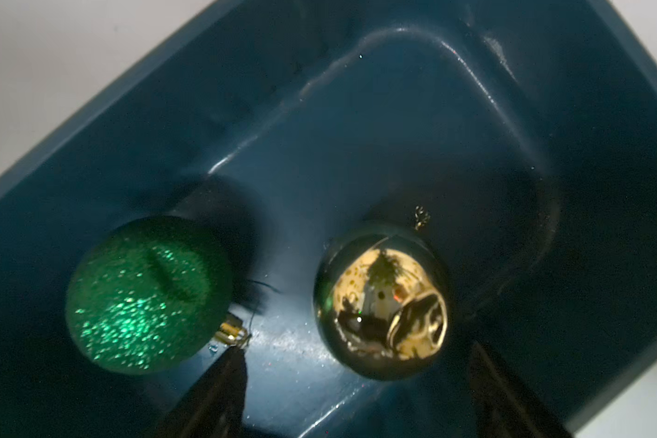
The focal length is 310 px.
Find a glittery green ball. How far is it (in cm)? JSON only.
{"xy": [150, 288], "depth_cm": 11.5}
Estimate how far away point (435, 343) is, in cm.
11.4
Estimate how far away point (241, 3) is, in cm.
10.8
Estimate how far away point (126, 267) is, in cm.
11.6
